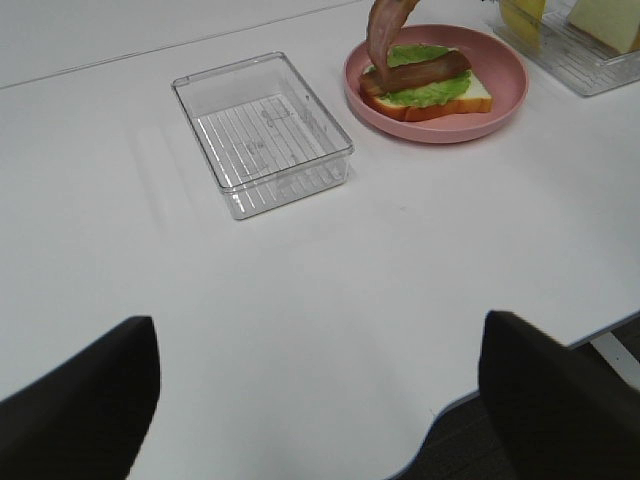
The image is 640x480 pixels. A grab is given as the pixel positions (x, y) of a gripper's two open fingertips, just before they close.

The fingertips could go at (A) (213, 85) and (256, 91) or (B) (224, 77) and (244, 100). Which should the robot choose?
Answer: B

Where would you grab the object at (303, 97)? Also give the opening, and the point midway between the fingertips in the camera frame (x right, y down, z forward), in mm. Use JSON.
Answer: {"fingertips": [[284, 113], [322, 96]], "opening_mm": 51, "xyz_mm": [-16, -128, 556]}

